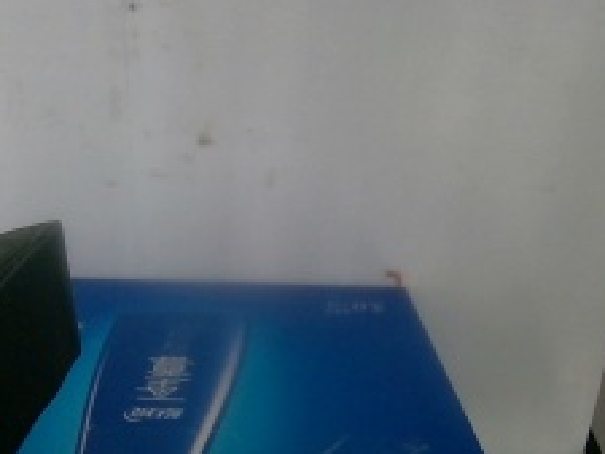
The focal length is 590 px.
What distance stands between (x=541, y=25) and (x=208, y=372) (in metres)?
0.24

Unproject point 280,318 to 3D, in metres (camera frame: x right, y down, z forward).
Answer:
(-0.011, 0.048, 0.305)

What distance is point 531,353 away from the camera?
37.1 centimetres

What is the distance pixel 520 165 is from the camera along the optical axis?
330 millimetres

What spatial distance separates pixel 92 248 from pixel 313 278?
0.13 metres

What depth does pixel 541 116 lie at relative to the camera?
0.32 metres

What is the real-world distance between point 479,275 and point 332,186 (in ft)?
0.35

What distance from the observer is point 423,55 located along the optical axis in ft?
1.01

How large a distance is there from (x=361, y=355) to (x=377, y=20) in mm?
170

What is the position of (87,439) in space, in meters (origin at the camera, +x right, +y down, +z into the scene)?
(-0.076, 0.076, 0.207)

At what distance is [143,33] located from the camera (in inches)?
11.73

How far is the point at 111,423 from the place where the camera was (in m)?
0.22

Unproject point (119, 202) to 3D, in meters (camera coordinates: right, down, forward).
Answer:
(-0.102, -0.013, 0.326)

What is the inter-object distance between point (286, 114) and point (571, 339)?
23.0 centimetres

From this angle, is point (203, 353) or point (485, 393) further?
point (485, 393)

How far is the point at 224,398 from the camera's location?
237 mm

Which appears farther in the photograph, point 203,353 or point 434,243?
point 434,243

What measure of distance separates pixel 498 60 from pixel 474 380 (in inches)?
7.81

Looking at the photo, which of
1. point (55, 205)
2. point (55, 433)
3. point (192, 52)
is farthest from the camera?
point (55, 205)

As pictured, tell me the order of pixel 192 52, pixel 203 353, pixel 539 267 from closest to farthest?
pixel 203 353 → pixel 192 52 → pixel 539 267

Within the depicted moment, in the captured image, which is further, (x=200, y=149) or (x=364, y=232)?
(x=364, y=232)

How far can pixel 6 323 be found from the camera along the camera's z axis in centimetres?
7.7

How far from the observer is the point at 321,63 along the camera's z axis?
307 millimetres
